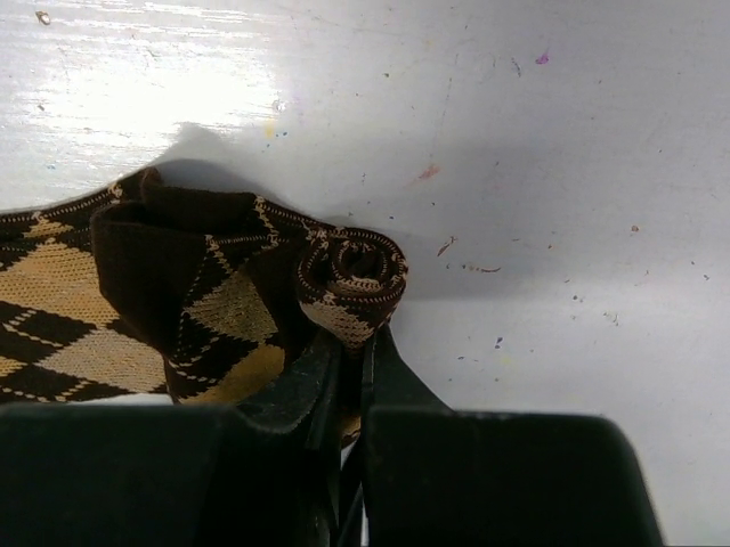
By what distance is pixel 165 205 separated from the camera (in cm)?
12.5

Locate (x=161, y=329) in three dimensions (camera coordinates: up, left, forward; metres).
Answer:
(-0.018, 0.064, 0.134)

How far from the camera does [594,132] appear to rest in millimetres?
128

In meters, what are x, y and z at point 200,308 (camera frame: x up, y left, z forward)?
(-0.011, 0.053, 0.135)

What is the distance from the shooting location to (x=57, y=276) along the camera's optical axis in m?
0.138

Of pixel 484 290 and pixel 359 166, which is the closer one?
pixel 359 166

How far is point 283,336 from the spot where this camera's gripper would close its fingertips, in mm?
25

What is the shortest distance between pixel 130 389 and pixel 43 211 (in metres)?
0.072

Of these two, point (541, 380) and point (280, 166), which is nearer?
point (280, 166)

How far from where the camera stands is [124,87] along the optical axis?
0.380 feet

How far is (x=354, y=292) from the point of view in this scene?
12.2 centimetres

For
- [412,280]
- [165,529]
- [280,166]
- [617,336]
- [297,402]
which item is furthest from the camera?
[617,336]

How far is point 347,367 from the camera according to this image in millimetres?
110

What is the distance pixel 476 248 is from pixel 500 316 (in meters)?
0.033

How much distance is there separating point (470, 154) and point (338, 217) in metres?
0.044

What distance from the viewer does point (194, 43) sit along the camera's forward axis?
0.110m

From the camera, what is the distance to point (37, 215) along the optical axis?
0.433 feet

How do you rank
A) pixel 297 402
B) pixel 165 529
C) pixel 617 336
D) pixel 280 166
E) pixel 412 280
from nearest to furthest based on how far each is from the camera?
pixel 165 529 < pixel 297 402 < pixel 280 166 < pixel 412 280 < pixel 617 336

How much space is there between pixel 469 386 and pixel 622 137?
0.370ft

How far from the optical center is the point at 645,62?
117mm

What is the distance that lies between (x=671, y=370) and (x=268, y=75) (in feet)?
0.644

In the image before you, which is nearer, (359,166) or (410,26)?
(410,26)

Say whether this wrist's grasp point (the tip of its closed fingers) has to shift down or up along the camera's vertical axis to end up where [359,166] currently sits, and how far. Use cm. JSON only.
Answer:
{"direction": "up", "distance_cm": 4.9}

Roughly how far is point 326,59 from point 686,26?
9.1 centimetres

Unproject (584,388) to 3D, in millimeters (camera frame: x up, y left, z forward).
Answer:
(-51, -92, 196)

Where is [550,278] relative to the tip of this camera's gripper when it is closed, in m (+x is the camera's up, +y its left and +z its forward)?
(0.016, -0.068, 0.009)

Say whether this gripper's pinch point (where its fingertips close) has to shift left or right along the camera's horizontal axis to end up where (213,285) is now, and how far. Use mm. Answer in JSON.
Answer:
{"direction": "left", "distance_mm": 43}
